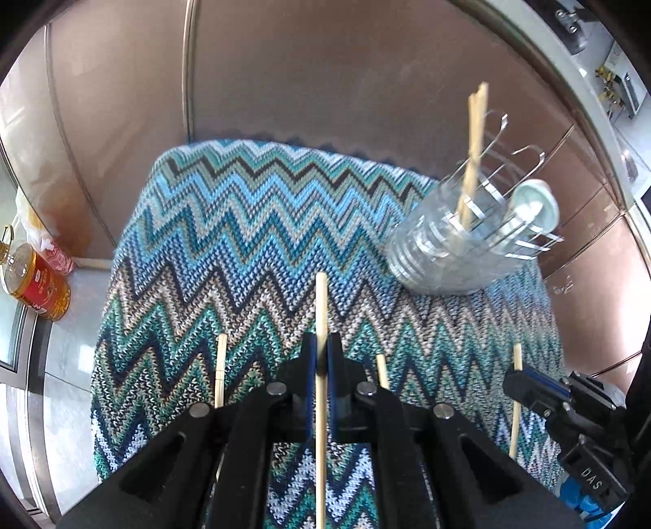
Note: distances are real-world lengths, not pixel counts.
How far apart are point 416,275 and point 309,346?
15.6 centimetres

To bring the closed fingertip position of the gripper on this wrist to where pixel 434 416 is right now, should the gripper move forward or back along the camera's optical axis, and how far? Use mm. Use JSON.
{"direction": "back", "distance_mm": 68}

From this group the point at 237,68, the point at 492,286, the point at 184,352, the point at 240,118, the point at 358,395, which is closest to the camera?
the point at 358,395

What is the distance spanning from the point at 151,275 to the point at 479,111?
10.78 inches

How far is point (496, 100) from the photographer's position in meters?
0.217

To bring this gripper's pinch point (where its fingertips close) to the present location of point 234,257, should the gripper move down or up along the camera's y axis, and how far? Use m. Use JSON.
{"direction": "up", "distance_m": 0.050}

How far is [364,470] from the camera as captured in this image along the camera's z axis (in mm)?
151

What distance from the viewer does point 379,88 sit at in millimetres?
234

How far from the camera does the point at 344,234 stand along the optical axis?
26.1 cm

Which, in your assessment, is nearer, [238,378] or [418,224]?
[238,378]

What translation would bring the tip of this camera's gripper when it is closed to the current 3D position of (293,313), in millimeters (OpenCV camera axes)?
(-24, -2, 76)

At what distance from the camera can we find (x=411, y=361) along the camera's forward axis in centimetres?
21.2

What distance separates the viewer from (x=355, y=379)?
8.6 cm

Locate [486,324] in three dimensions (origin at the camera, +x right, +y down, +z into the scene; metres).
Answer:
(0.205, 0.062, 0.258)

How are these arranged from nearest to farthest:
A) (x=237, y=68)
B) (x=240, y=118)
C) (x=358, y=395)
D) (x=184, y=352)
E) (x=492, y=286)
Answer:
(x=358, y=395), (x=184, y=352), (x=237, y=68), (x=240, y=118), (x=492, y=286)

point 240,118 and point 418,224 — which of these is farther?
point 240,118

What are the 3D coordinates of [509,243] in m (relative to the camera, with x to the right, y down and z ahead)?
(0.164, -0.026, 0.173)

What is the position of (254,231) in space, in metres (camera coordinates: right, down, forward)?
(-0.066, -0.042, 0.235)

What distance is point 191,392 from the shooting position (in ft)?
0.497

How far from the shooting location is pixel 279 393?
0.073 m

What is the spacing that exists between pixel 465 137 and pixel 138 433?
1.646ft

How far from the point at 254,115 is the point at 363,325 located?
11.05 inches

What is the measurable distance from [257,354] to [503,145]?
0.444 m

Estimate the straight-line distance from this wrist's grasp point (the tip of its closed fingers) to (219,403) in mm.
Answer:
98

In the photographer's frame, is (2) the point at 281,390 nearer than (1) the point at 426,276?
Yes

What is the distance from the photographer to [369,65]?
20.7cm
